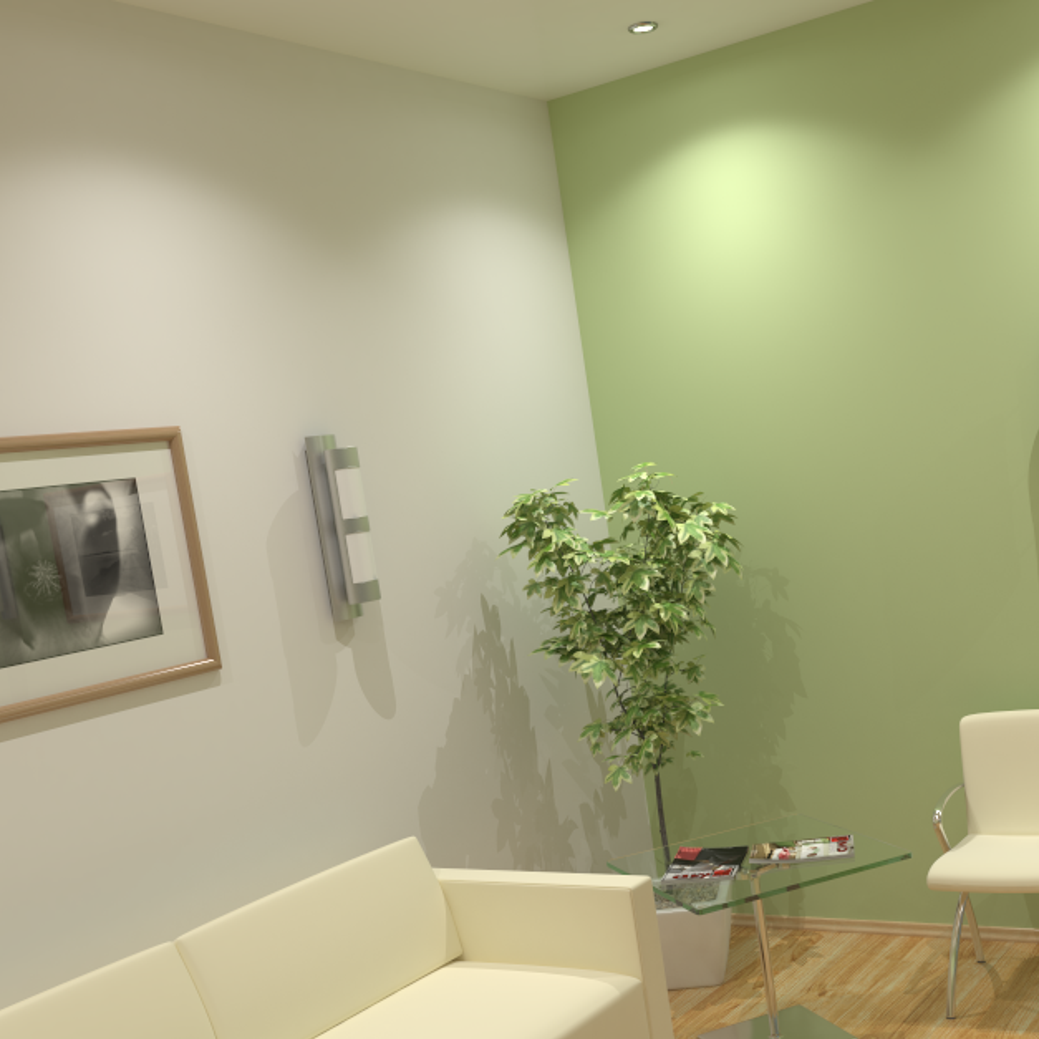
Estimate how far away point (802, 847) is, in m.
4.63
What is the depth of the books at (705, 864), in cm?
464.1
